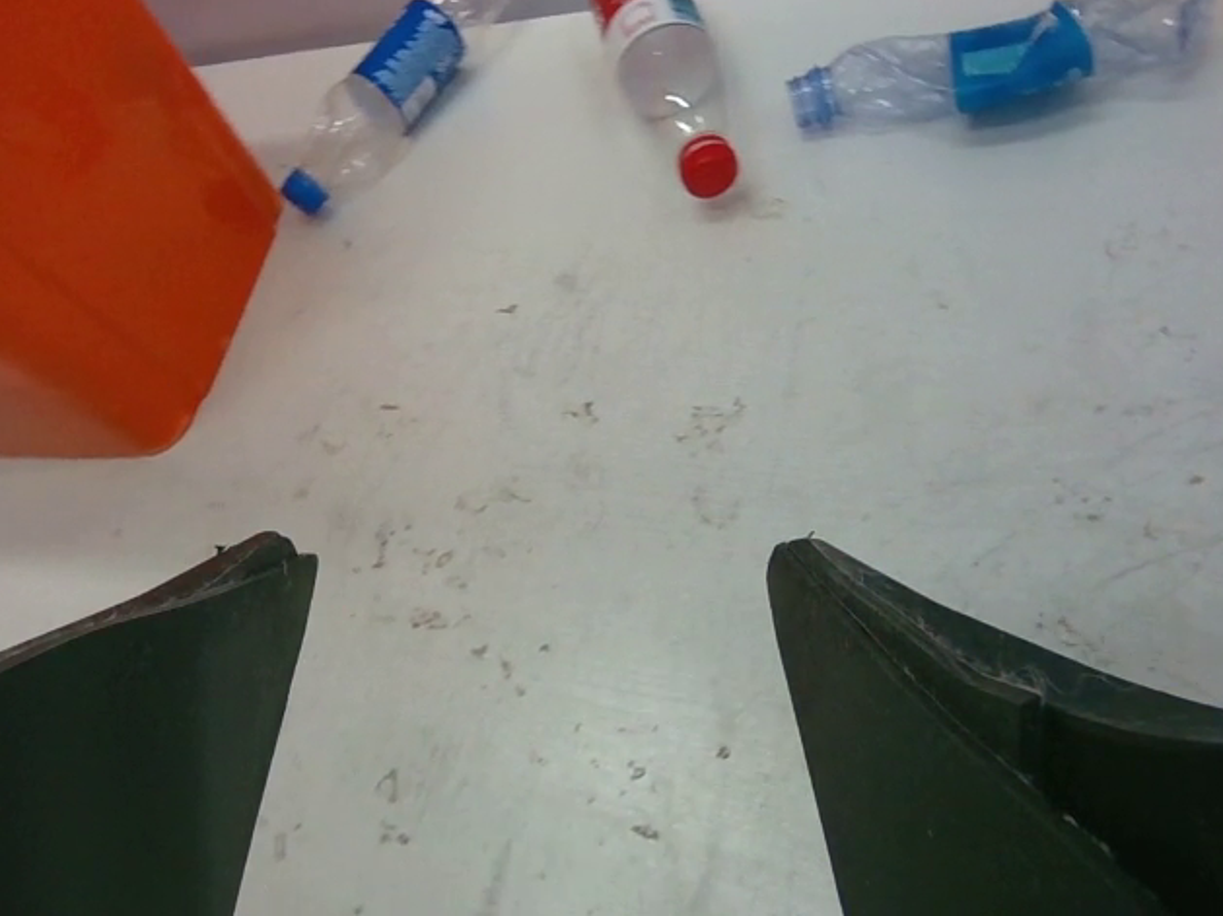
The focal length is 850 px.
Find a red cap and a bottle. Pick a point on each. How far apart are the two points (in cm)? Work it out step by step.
Red cap: pixel (706, 156), depth ≈ 45.7 cm
Bottle: pixel (660, 49), depth ≈ 49.6 cm
Difference in the image plane ≈ 8.0 cm
Depth difference = 49.6 - 45.7 = 3.9 cm
Distance = √(difference in the image plane² + depth difference²) = √(8.0² + 3.9²) = 8.9 cm
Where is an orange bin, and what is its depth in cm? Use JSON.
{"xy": [6, 201], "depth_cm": 42.3}
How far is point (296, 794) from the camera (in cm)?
40.0
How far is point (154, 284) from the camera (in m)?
0.52
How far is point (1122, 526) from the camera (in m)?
0.34
